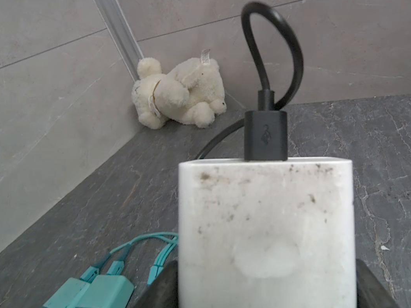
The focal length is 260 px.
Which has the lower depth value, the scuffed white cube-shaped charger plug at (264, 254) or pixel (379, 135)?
scuffed white cube-shaped charger plug at (264, 254)

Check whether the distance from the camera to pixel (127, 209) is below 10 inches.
no

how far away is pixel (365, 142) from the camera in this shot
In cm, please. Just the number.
35.0

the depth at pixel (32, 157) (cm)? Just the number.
57.4

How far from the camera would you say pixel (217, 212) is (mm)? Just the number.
79

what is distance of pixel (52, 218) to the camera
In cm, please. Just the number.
52.9

